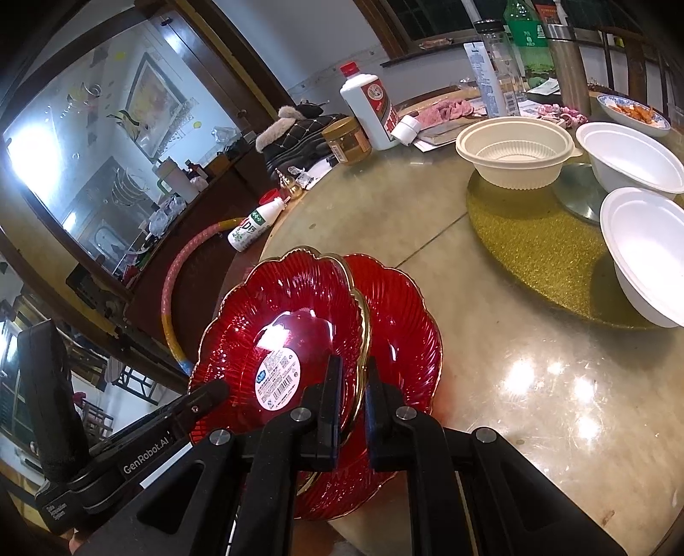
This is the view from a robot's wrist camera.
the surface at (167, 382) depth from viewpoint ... 100.1 cm
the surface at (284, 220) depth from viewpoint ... 50.8 cm
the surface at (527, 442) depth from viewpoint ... 13.4 cm
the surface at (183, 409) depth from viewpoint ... 13.2 cm
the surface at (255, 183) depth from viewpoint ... 128.8 cm
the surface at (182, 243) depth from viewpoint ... 100.7 cm
